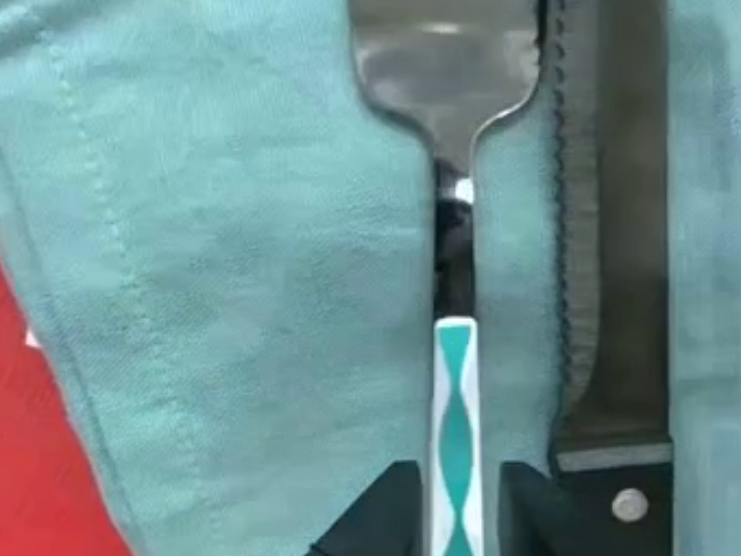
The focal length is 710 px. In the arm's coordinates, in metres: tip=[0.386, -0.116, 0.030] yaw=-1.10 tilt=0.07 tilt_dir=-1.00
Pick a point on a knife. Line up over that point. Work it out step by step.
Knife: pixel (611, 238)
Spot straight below the gripper: (457, 462)
Error right in the image ≈ 0.025 m
Error up in the image ≈ 0.038 m
Image right, in the arm's axes = (cos(yaw), sin(yaw)) = (cos(-1.10), sin(-1.10)) = (0.454, -0.891)
Image up, in the arm's axes = (-sin(yaw), cos(yaw)) = (0.891, 0.454)
Move = error right × image right + error up × image up = 0.025 × (0.454, -0.891) + 0.038 × (0.891, 0.454) = (0.045, -0.005) m
Target = tip + move = (0.386, -0.116) + (0.045, -0.005) = (0.431, -0.121) m
Length of the move = √(0.045² + (-0.005)²) = 0.045 m
Lined up before the move (within 0.02 m)? 0.045 ≥ 0.02, so no
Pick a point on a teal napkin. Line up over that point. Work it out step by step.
Teal napkin: pixel (225, 262)
Spot straight below the gripper: (457, 462)
Error right in the image ≈ -0.036 m
Error up in the image ≈ 0.034 m
Image right, in the arm's axes = (cos(yaw), sin(yaw)) = (cos(-1.10), sin(-1.10)) = (0.454, -0.891)
Image up, in the arm's axes = (-sin(yaw), cos(yaw)) = (0.891, 0.454)
Move = error right × image right + error up × image up = -0.036 × (0.454, -0.891) + 0.034 × (0.891, 0.454) = (0.014, 0.048) m
Target = tip + move = (0.386, -0.116) + (0.014, 0.048) = (0.400, -0.068) m
Length of the move = √(0.014² + 0.048²) = 0.050 m
Lined up before the move (within 0.02 m)? 0.050 ≥ 0.02, so no
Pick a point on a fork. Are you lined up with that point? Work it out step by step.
Fork: pixel (450, 306)
Spot straight below the gripper: (457, 462)
Error right in the image ≈ -0.001 m
Error up in the image ≈ 0.026 m
Image right, in the arm's axes = (cos(yaw), sin(yaw)) = (cos(-1.10), sin(-1.10)) = (0.454, -0.891)
Image up, in the arm's axes = (-sin(yaw), cos(yaw)) = (0.891, 0.454)
Move = error right × image right + error up × image up = -0.001 × (0.454, -0.891) + 0.026 × (0.891, 0.454) = (0.023, 0.013) m
Target = tip + move = (0.386, -0.116) + (0.023, 0.013) = (0.409, -0.103) m
Length of the move = √(0.023² + 0.013²) = 0.026 m
Lined up (within 0.02 m)? 0.026 ≥ 0.02, so no
